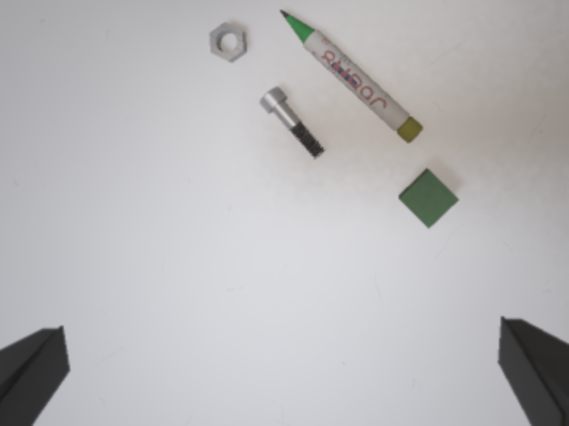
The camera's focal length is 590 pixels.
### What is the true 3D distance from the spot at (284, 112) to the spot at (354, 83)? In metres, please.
0.035

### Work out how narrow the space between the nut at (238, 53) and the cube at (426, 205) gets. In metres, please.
0.101

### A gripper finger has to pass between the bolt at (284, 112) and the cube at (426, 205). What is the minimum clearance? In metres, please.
0.041

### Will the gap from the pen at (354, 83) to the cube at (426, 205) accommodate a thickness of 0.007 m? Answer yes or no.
Yes.

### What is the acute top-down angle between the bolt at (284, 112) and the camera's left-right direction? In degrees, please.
49

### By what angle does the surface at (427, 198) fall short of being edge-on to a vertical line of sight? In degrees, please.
90

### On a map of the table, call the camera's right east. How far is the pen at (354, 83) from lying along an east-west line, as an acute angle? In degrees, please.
42

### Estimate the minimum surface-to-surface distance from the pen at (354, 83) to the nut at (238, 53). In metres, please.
0.020

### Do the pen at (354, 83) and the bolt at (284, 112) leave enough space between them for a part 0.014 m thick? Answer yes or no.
Yes.

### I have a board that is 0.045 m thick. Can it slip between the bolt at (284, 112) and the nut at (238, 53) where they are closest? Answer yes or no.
No.

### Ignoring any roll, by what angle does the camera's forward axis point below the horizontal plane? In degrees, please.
78

